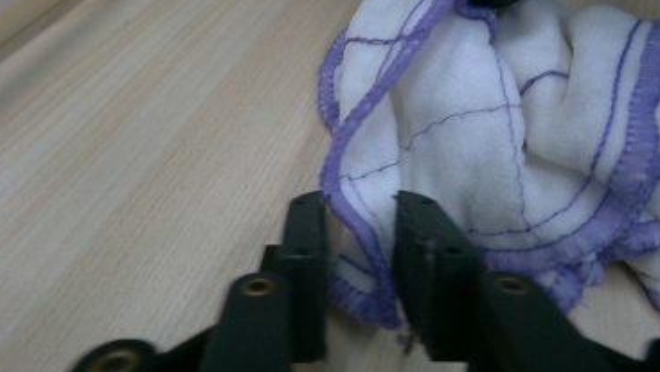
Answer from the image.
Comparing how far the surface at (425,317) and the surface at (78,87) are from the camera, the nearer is the surface at (425,317).
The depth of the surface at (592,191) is 4 inches.
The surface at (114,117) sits 5 inches from the camera.
